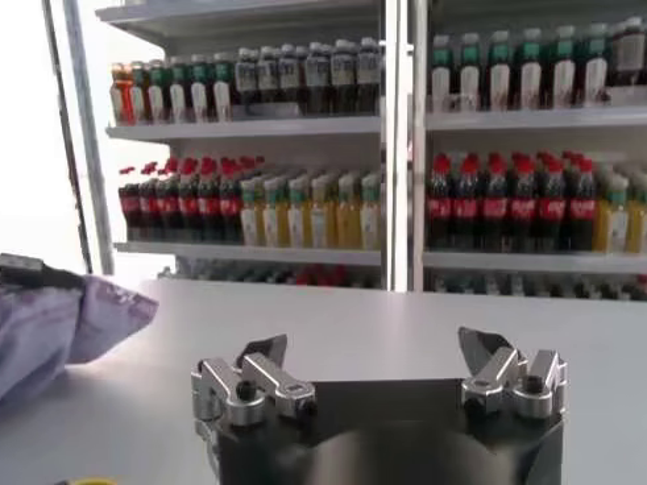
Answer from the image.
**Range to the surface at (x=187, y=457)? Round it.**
14 inches or so.

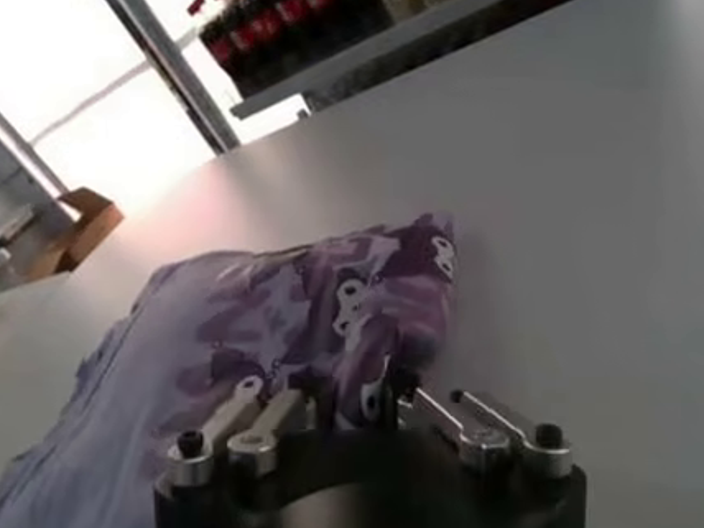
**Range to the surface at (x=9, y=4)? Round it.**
86 inches or so.

